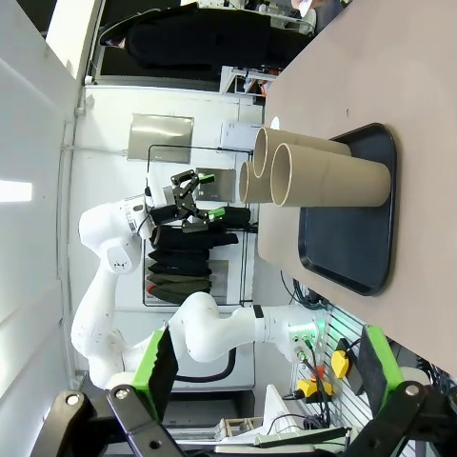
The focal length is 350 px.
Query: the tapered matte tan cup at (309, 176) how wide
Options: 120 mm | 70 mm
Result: 70 mm
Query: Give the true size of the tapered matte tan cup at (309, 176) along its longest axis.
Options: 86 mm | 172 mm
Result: 172 mm
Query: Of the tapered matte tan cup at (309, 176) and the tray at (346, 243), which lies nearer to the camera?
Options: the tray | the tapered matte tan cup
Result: the tapered matte tan cup
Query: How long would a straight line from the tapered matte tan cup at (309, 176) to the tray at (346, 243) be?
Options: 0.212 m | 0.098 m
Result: 0.212 m
